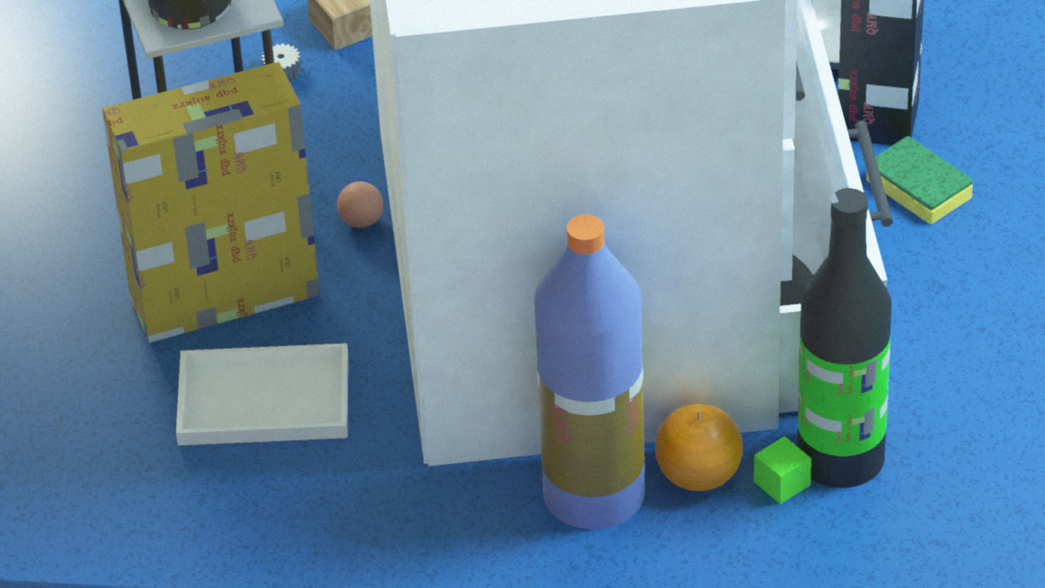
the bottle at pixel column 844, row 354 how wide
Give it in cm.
7 cm

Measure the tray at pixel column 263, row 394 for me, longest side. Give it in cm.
15 cm

